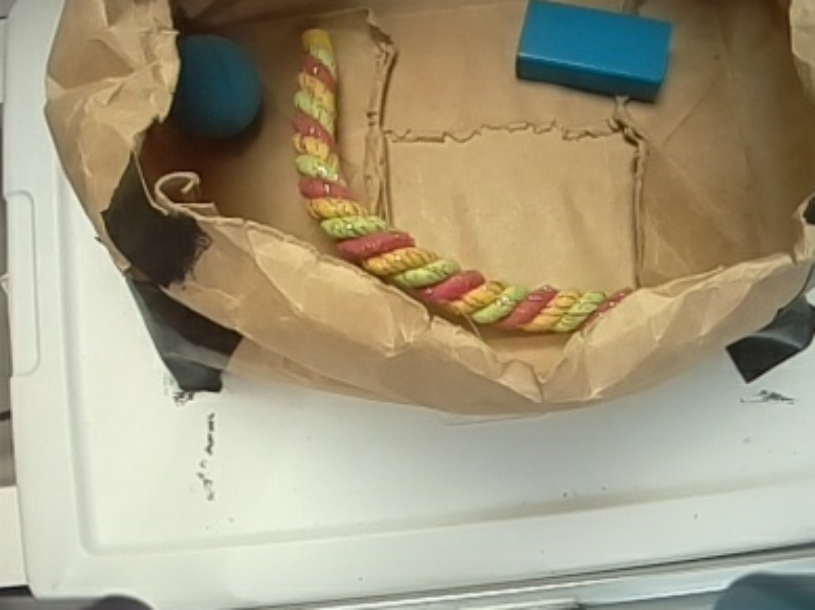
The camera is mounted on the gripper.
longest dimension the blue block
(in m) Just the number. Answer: 0.062
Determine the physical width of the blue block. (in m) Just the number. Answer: 0.035
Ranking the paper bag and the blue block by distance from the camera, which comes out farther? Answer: blue block
